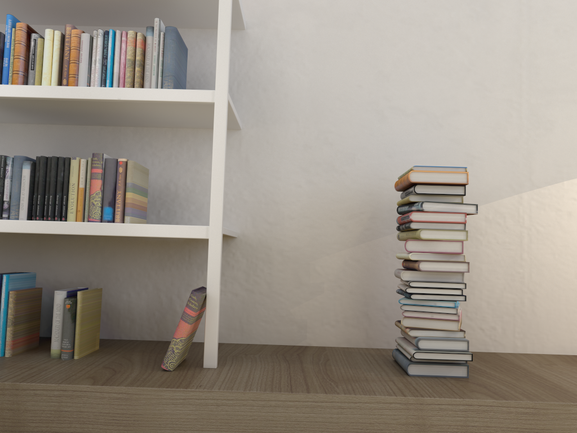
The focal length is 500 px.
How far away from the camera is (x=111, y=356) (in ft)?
5.80

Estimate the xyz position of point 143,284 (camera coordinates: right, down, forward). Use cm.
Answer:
(-61, 29, 212)

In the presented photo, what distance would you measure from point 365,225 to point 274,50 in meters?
0.86

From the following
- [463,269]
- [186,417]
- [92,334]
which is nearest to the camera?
[186,417]

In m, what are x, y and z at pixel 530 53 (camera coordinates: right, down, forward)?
(1.05, -0.70, 2.17)

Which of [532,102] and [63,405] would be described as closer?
[63,405]

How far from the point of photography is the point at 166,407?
138cm

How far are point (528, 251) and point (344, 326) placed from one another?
2.76ft

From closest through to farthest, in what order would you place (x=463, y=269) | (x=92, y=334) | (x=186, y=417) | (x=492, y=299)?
(x=186, y=417), (x=463, y=269), (x=92, y=334), (x=492, y=299)

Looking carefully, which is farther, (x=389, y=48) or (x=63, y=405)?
(x=389, y=48)

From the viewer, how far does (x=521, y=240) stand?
6.92 feet

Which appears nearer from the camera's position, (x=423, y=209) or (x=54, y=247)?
(x=423, y=209)

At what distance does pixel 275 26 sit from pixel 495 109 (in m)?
1.02

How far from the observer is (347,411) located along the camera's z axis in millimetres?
1376

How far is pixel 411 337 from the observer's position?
5.61ft

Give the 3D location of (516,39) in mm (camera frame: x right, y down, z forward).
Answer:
(993, -768, 2171)

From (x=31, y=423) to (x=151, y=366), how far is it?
38 centimetres

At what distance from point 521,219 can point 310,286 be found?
938mm

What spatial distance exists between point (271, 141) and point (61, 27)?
1.06 metres

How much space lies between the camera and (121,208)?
1.74 m

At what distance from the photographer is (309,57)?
218 centimetres

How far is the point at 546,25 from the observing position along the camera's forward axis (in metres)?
2.17

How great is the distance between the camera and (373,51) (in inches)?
85.7
